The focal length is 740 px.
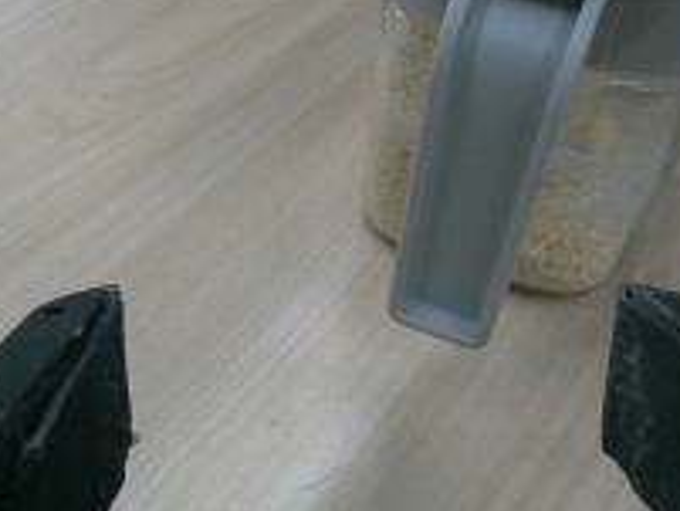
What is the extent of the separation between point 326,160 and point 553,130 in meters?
0.11

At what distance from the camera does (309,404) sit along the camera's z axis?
0.17 metres

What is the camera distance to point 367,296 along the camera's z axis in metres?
0.19

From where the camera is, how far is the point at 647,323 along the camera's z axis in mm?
89

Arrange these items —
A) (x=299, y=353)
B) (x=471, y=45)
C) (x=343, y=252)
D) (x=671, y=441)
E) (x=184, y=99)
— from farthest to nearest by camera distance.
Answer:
1. (x=184, y=99)
2. (x=343, y=252)
3. (x=299, y=353)
4. (x=471, y=45)
5. (x=671, y=441)

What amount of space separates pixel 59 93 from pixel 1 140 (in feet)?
0.09

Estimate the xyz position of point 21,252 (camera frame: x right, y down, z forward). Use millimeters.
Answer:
(-85, -1, 194)

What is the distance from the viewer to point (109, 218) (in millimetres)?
204

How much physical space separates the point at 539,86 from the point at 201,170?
0.407ft

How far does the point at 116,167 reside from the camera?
8.56 inches

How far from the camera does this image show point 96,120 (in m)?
0.23

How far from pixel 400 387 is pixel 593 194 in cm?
6.1

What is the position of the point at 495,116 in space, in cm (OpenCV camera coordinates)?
(2.6, -2.3, 12.3)

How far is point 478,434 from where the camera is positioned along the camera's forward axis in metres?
0.16

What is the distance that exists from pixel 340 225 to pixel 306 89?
0.07 m

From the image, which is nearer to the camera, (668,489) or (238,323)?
(668,489)

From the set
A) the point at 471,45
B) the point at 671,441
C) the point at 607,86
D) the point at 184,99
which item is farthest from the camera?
the point at 184,99

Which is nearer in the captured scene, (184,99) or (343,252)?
(343,252)

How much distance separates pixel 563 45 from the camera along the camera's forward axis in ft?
0.38

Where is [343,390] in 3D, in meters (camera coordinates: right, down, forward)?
(0.001, 0.031, 0.170)

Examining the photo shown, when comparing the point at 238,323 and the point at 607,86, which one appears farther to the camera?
the point at 238,323

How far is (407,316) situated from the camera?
0.15 metres

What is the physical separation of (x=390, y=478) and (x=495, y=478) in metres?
0.02
